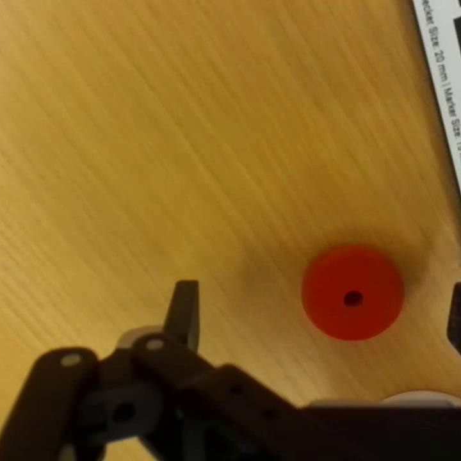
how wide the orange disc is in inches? 1.5 inches.
